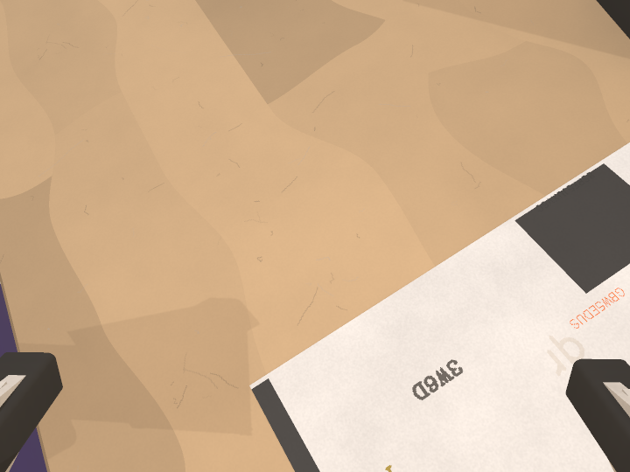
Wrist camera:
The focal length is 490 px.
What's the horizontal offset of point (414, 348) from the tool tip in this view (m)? 0.032 m to the right
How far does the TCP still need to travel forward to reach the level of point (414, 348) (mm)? 60 mm
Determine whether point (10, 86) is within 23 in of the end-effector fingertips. yep
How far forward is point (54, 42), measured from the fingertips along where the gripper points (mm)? 200 mm
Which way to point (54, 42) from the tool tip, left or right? left
